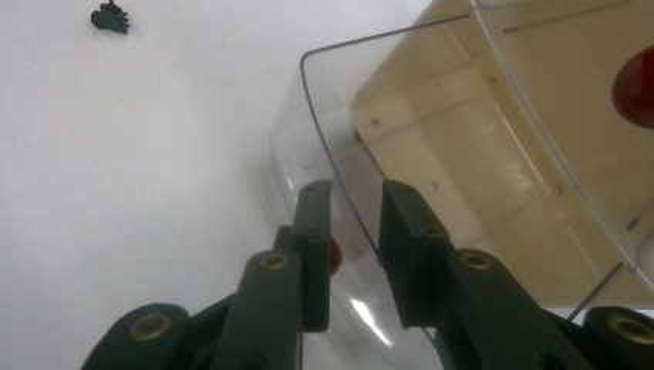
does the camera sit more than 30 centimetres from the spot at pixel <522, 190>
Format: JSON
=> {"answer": false}
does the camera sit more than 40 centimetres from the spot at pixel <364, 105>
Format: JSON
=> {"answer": false}
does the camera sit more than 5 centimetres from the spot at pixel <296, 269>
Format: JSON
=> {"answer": true}
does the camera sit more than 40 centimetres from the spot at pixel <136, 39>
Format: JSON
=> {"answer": false}
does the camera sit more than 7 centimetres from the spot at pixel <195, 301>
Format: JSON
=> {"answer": true}
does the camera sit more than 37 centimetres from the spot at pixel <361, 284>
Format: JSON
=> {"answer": false}
